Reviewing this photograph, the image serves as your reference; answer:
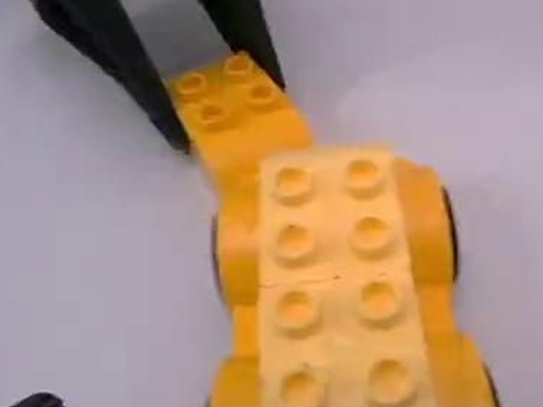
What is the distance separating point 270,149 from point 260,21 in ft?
0.15

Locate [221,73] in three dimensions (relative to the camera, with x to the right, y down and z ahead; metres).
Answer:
(-0.016, -0.043, 0.194)

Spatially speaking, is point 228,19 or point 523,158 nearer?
point 523,158

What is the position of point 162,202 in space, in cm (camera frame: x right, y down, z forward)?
(-3.5, 0.0, 19.2)

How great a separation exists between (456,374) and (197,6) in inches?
8.00

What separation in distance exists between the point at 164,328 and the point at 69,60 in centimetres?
13.4

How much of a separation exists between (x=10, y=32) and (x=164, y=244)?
0.471ft

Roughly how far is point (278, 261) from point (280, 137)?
6.1 centimetres

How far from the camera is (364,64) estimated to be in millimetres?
217

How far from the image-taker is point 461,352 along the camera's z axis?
0.11m

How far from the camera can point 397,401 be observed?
0.10m

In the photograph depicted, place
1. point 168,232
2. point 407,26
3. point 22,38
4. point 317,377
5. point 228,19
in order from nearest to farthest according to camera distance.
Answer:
point 317,377 < point 168,232 < point 228,19 < point 407,26 < point 22,38

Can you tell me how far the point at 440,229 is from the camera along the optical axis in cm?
12.8

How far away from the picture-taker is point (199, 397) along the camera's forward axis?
0.15 m

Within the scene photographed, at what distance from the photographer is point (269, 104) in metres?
0.18

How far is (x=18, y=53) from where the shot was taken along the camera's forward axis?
25.3cm

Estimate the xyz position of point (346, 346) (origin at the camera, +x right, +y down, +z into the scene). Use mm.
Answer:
(14, 27, 108)

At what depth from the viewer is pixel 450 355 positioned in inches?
4.19

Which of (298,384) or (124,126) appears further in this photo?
(124,126)

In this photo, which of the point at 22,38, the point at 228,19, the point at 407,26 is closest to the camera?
the point at 228,19

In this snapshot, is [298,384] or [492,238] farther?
[492,238]

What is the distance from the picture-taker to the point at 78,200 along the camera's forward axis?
0.20m
